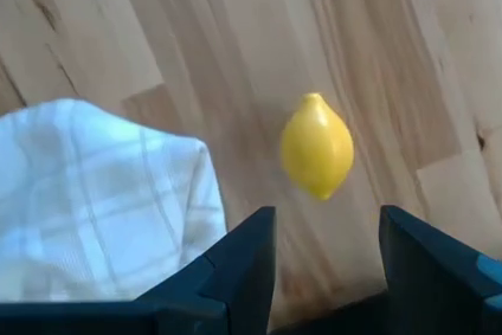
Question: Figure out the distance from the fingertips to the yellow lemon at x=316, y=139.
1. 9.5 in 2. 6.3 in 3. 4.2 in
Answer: 3

